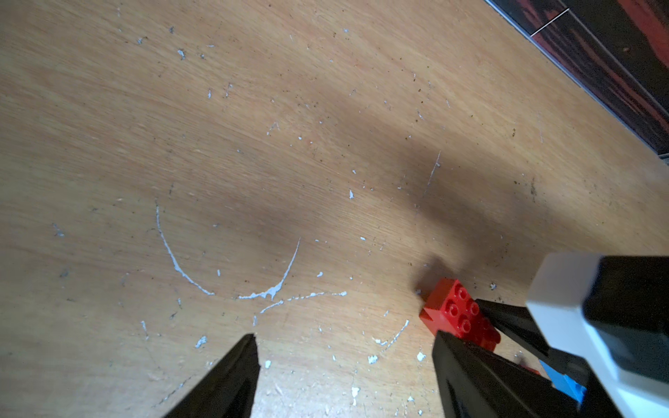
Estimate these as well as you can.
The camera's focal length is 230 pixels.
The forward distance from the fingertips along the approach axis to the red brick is 8 centimetres.
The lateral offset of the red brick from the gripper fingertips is 10 centimetres right.
